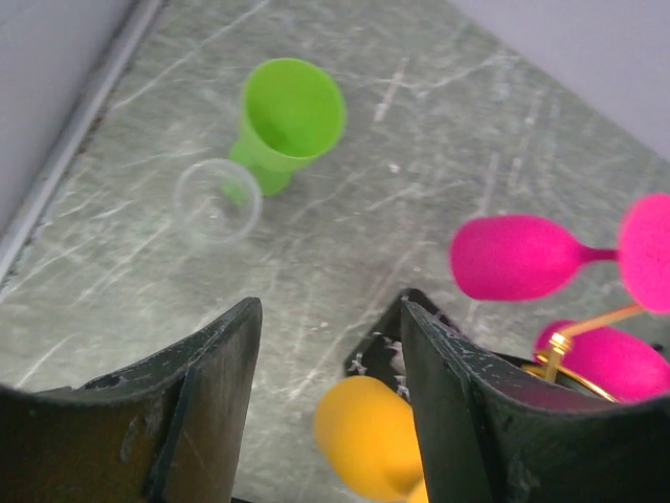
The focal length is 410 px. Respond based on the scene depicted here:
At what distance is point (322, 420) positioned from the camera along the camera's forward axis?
0.328 meters

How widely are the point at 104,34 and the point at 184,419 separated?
0.488 m

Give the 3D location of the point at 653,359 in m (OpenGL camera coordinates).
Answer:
(0.272, -0.090, -0.345)

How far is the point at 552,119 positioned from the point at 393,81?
278mm

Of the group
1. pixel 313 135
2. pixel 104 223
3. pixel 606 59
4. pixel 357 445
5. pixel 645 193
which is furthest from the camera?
pixel 645 193

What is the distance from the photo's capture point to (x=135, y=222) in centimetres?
43.2

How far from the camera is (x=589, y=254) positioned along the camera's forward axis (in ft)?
0.974

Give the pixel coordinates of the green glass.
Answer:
(288,115)

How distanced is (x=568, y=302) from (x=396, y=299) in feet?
0.975

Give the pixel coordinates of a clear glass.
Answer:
[217,199]

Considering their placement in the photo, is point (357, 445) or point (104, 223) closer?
point (357, 445)

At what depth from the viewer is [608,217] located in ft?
2.166

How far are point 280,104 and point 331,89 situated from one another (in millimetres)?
54

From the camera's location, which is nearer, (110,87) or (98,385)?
(98,385)

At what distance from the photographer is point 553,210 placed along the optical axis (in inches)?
24.52

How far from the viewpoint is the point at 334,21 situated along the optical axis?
525 mm

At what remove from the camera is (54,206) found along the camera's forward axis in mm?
410

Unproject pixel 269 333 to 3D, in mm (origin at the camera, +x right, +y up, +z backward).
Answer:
(-74, -91, -470)

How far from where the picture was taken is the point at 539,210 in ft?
2.013
